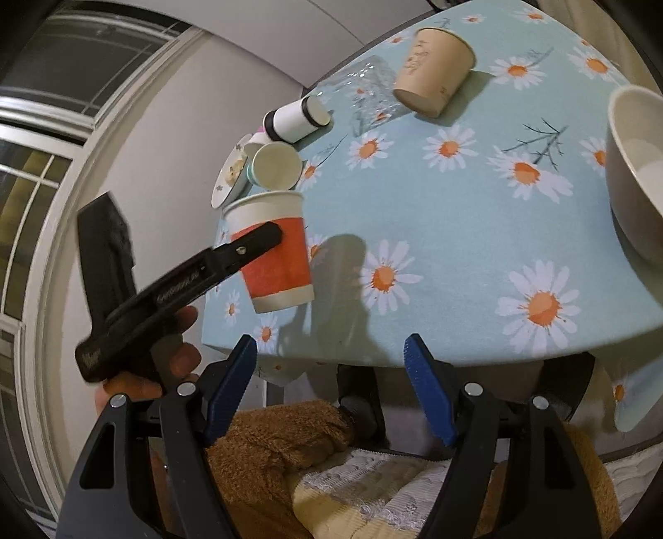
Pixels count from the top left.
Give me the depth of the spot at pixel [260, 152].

around 32 cm

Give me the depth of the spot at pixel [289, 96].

around 127 cm

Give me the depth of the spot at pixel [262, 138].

around 37 cm

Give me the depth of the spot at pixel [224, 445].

around 32 cm

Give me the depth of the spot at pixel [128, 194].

around 62 cm

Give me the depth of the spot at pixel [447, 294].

around 17 cm

